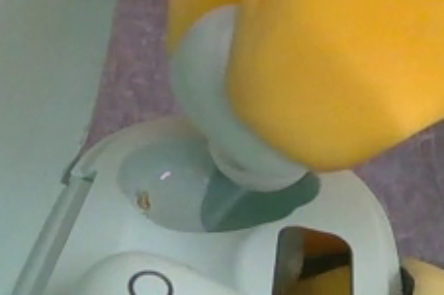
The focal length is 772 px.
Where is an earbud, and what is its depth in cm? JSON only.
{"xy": [223, 86], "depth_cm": 8.0}
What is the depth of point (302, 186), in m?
0.093
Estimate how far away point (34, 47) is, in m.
0.089
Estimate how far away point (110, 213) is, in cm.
8.5
